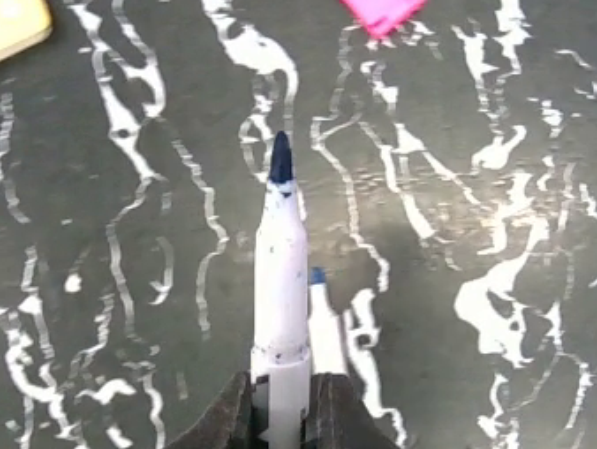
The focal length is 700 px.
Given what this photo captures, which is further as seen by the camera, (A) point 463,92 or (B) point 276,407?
(A) point 463,92

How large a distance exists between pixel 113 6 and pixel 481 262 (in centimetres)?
18.1

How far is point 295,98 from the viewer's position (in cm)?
28.5

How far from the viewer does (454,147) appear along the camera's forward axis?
27.7 centimetres

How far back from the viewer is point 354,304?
27.9 centimetres

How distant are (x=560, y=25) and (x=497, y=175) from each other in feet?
0.203

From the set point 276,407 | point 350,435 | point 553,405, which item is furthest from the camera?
point 553,405

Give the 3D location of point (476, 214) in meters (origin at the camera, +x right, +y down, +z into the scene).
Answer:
(0.070, -0.004, 0.274)

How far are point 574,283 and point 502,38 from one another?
100mm

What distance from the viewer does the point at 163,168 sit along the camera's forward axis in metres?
0.291

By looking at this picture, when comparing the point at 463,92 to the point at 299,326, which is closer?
the point at 299,326

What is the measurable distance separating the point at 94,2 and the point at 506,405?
234mm

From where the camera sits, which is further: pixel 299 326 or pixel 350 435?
pixel 299 326

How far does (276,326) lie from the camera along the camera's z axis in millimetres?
136

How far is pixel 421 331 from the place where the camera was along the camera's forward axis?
0.903ft

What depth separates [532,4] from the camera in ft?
0.903

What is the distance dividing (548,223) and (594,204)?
1.9 cm

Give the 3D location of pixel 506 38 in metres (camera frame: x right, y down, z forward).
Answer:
(0.081, -0.072, 0.276)

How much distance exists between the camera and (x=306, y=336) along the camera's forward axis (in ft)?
0.461

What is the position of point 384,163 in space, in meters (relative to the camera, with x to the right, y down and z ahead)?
(0.034, -0.024, 0.280)

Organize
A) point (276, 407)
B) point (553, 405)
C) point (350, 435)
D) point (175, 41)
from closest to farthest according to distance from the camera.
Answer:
1. point (350, 435)
2. point (276, 407)
3. point (553, 405)
4. point (175, 41)

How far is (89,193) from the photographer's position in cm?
29.5

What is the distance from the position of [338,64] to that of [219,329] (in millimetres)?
117
